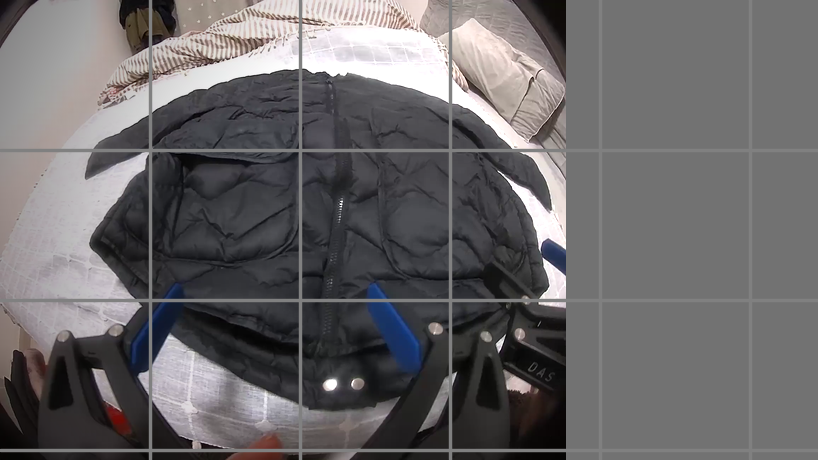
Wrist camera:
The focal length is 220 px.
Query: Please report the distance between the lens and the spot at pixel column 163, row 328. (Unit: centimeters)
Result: 8.2 cm
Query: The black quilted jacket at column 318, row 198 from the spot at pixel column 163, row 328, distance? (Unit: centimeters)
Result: 19.9 cm
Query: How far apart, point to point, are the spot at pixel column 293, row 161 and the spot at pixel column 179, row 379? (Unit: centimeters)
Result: 27.8 cm
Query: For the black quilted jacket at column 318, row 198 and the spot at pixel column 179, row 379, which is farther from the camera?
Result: the black quilted jacket at column 318, row 198
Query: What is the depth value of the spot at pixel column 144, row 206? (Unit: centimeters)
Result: 21.5 cm
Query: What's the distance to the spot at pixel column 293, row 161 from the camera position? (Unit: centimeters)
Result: 26.6 cm
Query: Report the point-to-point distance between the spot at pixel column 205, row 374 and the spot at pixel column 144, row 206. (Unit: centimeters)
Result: 18.8 cm
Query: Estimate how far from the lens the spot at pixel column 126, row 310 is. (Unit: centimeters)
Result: 19.8 cm
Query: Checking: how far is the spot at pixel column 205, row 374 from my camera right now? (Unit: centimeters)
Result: 15.7 cm
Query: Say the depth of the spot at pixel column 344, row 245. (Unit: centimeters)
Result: 21.4 cm
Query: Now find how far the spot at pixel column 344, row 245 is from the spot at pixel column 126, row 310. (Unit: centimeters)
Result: 25.9 cm
